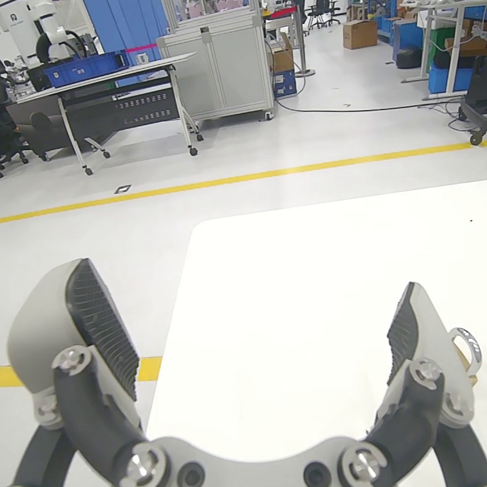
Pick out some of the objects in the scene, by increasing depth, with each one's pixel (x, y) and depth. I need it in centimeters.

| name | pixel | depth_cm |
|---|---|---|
| blue plastic bin | [71, 72] | 222.6 |
| blue plastic bin | [437, 78] | 251.2 |
| cardboard box | [282, 60] | 305.3 |
| blue plastic bin | [284, 84] | 322.1 |
| cardboard box | [357, 34] | 429.2 |

